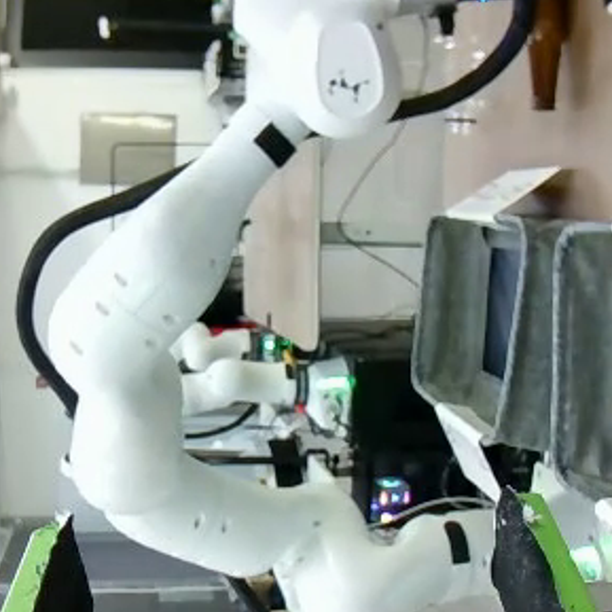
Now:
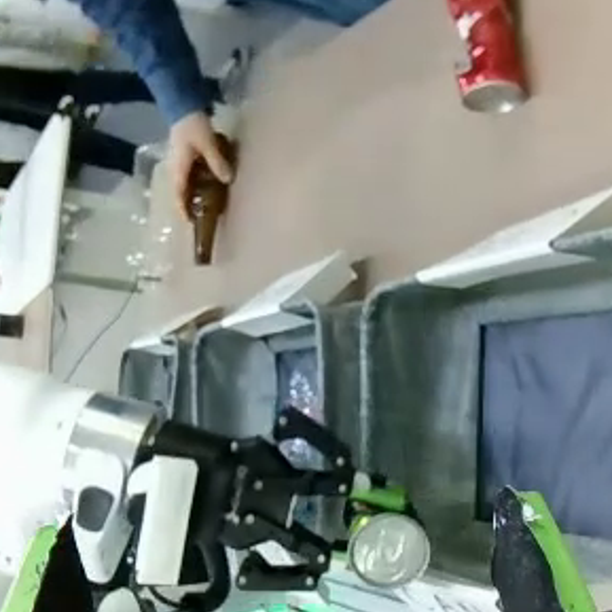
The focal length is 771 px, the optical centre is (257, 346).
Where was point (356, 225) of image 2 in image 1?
out of view
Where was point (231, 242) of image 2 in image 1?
[584, 84]
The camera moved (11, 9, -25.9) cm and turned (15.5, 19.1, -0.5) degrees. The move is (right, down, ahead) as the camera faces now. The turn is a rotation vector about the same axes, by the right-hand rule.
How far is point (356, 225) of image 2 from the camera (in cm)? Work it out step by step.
In image 1: out of view, so can't triangulate
Estimated depth ~ 80.0 cm
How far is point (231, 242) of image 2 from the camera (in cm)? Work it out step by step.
In image 1: (584, 84)
Lens distortion: too large to triangulate
Estimated depth ~ 106.5 cm
